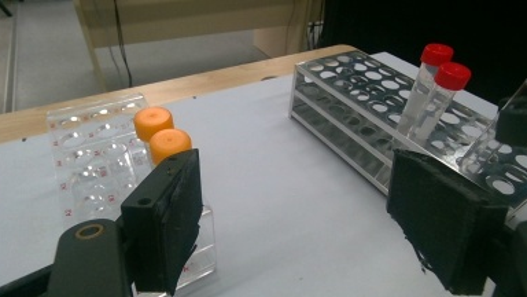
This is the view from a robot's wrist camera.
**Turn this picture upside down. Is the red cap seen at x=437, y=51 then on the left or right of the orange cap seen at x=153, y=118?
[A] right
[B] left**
B

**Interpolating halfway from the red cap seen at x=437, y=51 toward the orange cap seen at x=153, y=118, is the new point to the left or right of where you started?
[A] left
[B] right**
A

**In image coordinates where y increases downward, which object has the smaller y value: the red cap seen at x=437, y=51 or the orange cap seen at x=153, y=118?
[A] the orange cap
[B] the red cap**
B

